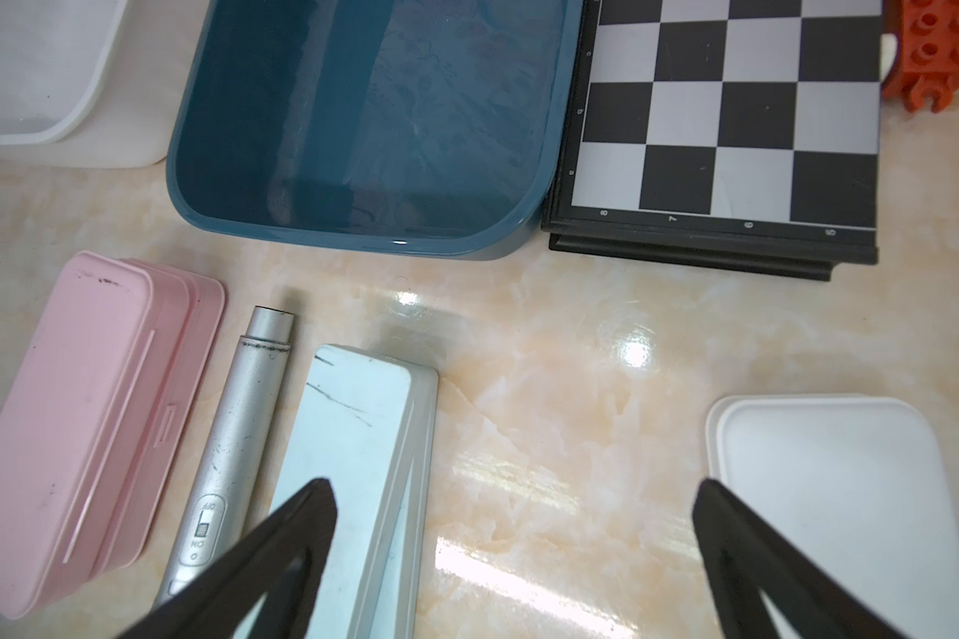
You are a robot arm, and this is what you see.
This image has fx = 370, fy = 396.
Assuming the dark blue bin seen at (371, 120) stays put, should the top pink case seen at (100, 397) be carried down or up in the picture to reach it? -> up
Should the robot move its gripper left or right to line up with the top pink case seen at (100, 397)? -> left
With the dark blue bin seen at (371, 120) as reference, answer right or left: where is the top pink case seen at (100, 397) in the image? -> left
